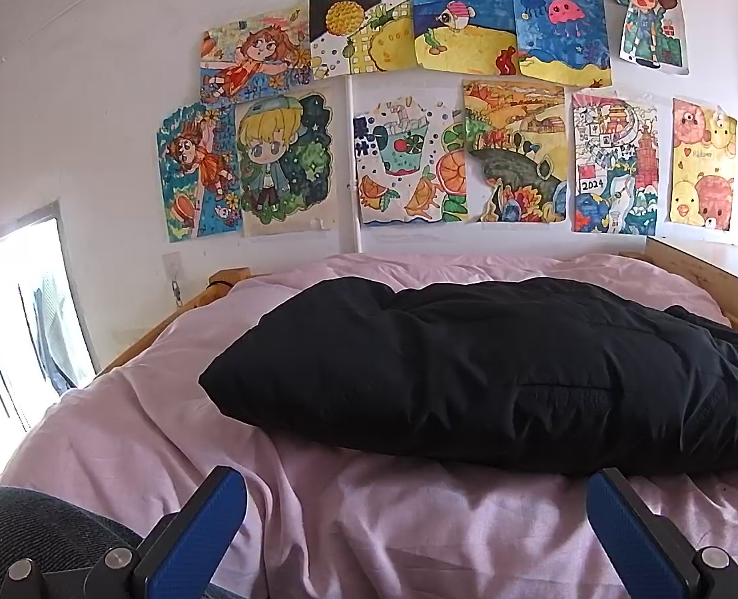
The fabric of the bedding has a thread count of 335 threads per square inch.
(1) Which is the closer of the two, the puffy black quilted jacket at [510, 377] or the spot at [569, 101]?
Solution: The puffy black quilted jacket at [510, 377].
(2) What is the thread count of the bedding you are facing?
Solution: 335 threads per square inch
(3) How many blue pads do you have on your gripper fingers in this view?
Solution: There are two blue pads in view.
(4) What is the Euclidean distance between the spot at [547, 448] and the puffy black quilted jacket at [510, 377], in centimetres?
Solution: 5.2 cm.
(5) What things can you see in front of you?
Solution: I can see a puffy black garment, a bed with pink bedding, and colourful drawings on a white wall.
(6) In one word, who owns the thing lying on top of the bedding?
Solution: I can't tell who owns it from a photo.
